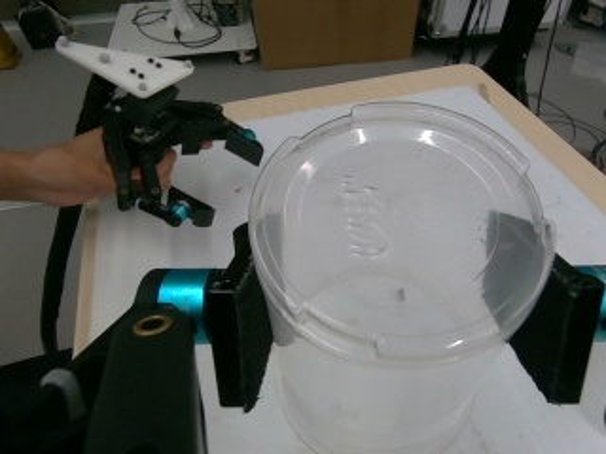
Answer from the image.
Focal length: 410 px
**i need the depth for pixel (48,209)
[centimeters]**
132.7 centimeters

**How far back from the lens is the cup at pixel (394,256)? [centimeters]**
8.3 centimeters

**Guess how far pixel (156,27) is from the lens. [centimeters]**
207.8 centimeters

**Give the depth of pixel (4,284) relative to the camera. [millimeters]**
1148 millimeters

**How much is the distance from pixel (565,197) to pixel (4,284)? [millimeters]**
1300 millimeters

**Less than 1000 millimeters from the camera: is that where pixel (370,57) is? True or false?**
False

